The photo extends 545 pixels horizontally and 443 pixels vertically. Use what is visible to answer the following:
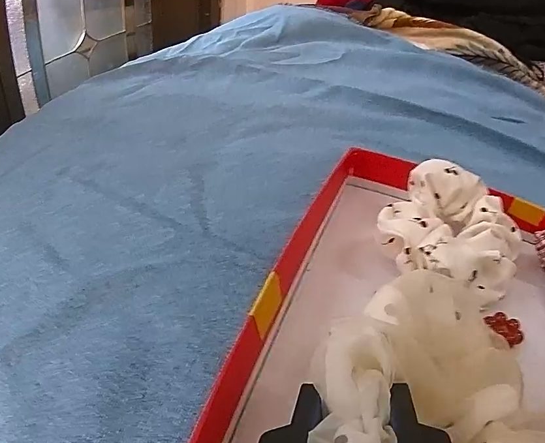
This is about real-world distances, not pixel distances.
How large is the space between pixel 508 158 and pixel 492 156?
0.02m

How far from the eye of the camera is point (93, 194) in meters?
0.27

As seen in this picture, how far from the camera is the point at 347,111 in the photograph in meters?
0.38

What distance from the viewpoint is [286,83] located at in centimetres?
42.3

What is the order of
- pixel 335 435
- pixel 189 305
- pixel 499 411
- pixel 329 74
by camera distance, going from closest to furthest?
pixel 335 435 → pixel 499 411 → pixel 189 305 → pixel 329 74

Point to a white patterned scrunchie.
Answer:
(453,228)

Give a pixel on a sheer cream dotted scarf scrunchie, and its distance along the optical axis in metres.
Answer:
(414, 352), 0.117 metres

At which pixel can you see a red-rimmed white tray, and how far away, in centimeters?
(257, 313), 15.6 centimeters

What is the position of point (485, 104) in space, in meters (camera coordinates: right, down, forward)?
(0.249, -0.155, 0.430)

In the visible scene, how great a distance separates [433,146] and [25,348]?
34.2 centimetres

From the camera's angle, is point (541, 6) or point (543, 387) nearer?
point (543, 387)

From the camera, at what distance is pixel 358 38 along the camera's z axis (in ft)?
1.76

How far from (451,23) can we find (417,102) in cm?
28.2

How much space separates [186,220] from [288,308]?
0.09m

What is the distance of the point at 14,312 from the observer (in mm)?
189

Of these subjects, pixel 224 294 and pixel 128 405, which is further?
pixel 224 294

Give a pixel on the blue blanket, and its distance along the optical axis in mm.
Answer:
[100,248], 224 mm

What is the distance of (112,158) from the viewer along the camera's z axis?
303 mm

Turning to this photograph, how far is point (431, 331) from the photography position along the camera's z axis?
0.12m

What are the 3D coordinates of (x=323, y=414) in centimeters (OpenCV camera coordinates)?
(1.2, 5.1, 9.7)

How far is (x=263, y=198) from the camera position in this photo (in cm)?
26.1
